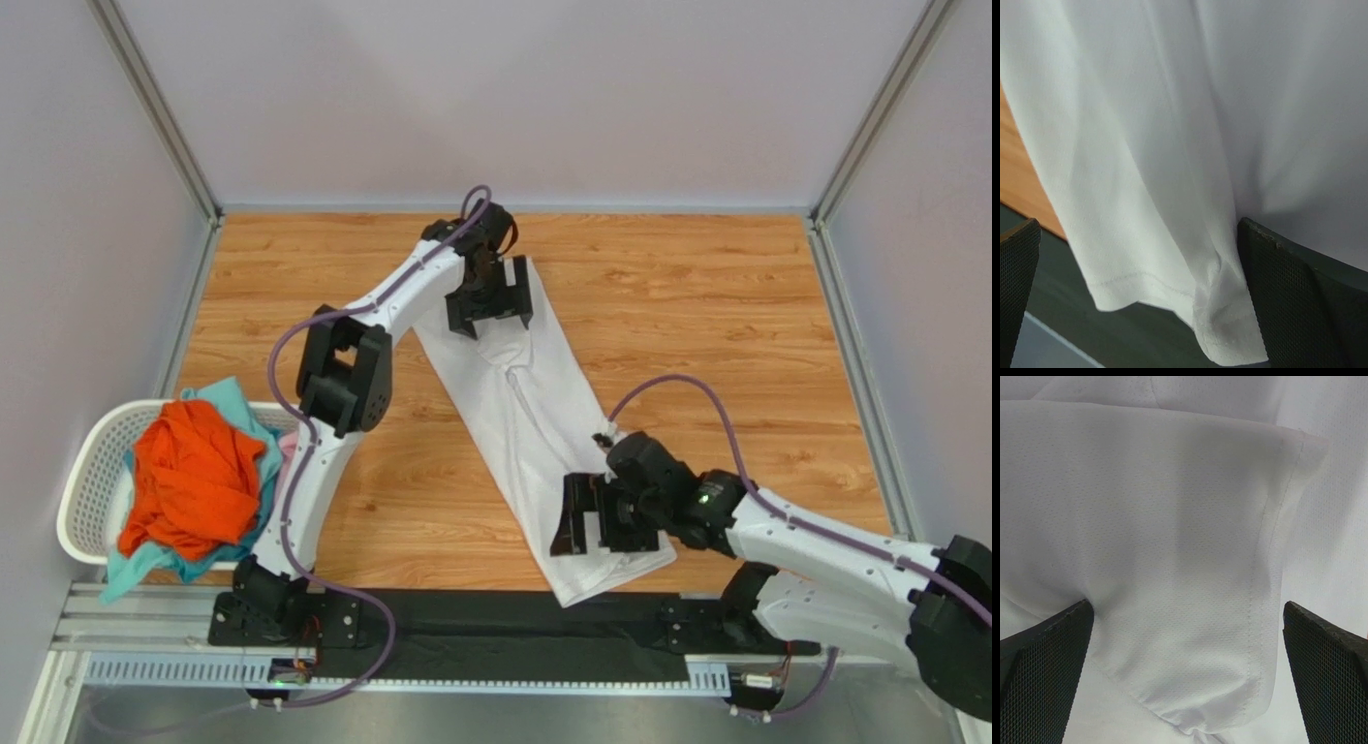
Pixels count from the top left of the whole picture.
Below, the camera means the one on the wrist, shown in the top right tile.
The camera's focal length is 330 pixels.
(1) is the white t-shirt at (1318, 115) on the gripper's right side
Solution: Yes.
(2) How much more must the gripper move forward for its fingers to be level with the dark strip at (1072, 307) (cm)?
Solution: Around 1.0 cm to go.
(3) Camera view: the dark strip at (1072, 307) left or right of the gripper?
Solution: That's left.
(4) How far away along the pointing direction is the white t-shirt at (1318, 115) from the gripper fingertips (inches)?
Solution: 0.4 in along the approach axis.
